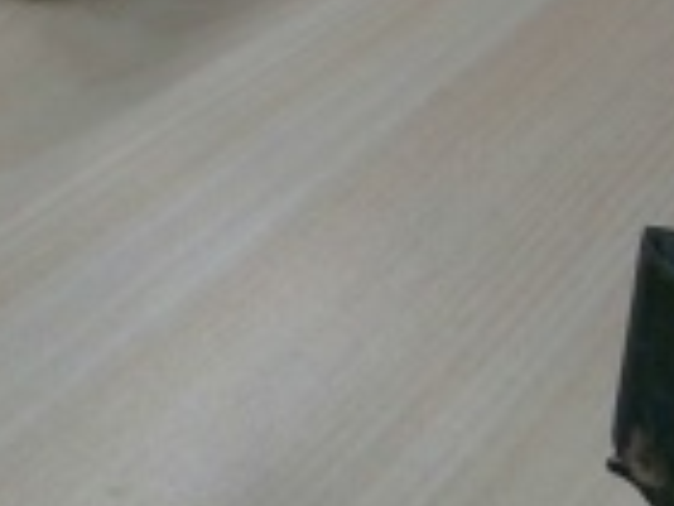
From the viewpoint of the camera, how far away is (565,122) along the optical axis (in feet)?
0.76

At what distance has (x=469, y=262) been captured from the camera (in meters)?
0.20

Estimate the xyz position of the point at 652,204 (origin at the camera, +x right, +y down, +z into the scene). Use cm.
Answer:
(6.1, -1.0, 22.2)

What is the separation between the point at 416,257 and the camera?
0.660ft

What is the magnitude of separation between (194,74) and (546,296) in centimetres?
8.4

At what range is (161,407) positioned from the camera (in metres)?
0.17

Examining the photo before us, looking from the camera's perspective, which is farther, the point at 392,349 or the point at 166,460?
the point at 392,349

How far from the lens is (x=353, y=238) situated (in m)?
0.20

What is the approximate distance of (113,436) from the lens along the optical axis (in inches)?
6.52

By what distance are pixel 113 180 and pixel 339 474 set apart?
7.1 centimetres

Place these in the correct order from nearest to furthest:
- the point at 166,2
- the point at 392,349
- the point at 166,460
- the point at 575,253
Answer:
1. the point at 166,460
2. the point at 392,349
3. the point at 575,253
4. the point at 166,2

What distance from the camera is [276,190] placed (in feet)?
0.68

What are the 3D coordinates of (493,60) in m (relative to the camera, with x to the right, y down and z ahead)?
(0.034, -0.043, 0.242)

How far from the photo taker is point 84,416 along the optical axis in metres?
0.17

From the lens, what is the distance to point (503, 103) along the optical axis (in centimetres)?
23.3

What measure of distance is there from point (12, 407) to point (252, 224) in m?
0.06

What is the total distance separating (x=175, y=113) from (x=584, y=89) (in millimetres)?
91

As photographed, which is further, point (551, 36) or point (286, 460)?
point (551, 36)

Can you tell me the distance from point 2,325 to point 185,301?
1.28 inches

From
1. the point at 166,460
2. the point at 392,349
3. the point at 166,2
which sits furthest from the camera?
the point at 166,2

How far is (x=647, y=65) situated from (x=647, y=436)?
16.8 cm

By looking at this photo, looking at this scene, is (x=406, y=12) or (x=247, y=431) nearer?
(x=247, y=431)

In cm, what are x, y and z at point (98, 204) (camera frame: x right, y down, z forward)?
(-4.6, -0.9, 19.4)
